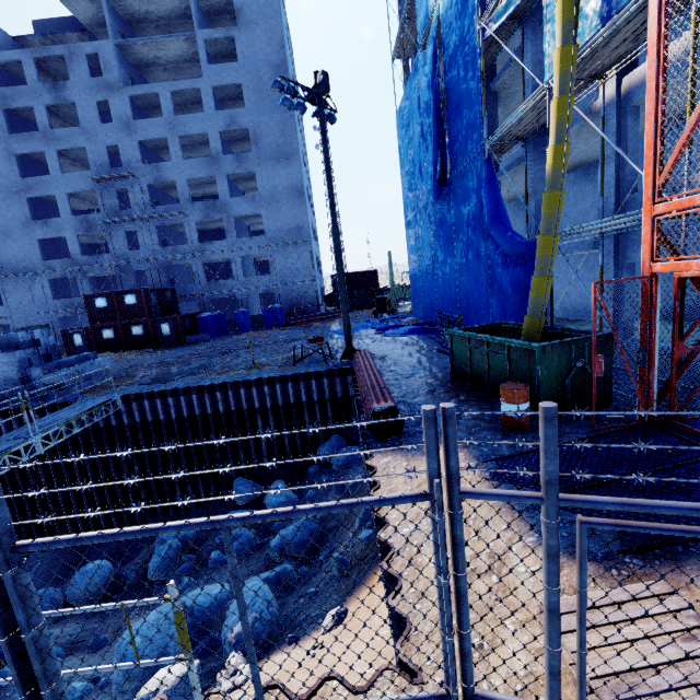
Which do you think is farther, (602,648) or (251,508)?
(251,508)

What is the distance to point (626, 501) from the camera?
53.6 inches

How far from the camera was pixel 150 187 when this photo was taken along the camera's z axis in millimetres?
36531

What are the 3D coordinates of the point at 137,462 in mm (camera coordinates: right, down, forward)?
(-9127, 4810, 15016)

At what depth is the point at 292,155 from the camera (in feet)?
115

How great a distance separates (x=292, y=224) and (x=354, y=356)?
26.6m

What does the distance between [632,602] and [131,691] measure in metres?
7.50

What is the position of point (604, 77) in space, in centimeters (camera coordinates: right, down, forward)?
(681, -730, 937)

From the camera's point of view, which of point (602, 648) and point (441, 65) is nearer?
point (602, 648)

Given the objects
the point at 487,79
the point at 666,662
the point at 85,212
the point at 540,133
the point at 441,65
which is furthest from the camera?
the point at 85,212

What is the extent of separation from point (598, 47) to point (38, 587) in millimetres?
25042

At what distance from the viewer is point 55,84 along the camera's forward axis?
33250mm

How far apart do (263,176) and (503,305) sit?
101 feet

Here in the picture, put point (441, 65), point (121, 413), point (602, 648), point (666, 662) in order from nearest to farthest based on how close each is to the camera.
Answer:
point (666, 662), point (602, 648), point (121, 413), point (441, 65)

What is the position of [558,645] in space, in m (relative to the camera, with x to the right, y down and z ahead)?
(0.92, 1.31, 1.55)

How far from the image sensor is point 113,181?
114 ft

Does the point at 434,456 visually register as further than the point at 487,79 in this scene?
No

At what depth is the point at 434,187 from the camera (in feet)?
60.5

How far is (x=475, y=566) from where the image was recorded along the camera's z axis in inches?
158

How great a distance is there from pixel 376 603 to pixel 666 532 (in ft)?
15.9

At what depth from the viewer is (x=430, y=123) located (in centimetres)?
1853

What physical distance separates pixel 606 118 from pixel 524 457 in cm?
995

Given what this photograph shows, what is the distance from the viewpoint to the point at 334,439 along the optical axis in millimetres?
14469
